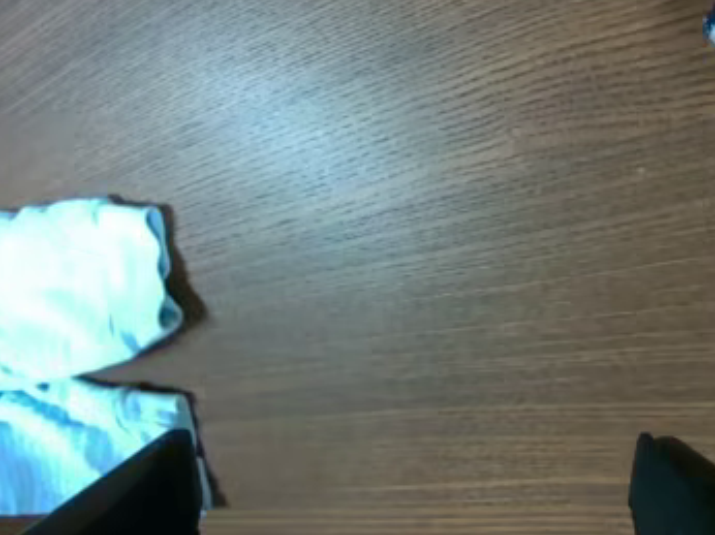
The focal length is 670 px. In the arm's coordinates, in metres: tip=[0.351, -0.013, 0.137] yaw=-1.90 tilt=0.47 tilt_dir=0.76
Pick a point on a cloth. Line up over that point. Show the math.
Cloth: at (17, 300)
Spot straight below the gripper: (614, 237)
Offset right in the picture: about -0.329 m
Offset up in the picture: about -0.074 m
Picture right, in the arm's axes = (cos(yaw), sin(yaw)) = (cos(-1.90), sin(-1.90)) = (-0.323, -0.946)
Picture up, in the arm's axes = (-sin(yaw), cos(yaw)) = (0.946, -0.323)
Move = offset right * picture right + offset up * picture up = -0.329 * (-0.323, -0.946) + (-0.074) * (0.946, -0.323) = (0.036, 0.335) m
Target = tip + move = (0.351, -0.013) + (0.036, 0.335) = (0.387, 0.322) m
Distance to move = sqrt(0.036^2 + 0.335^2) = 0.337 m
Lined up before the move (within 0.02 m)? 0.337 >= 0.02, so no
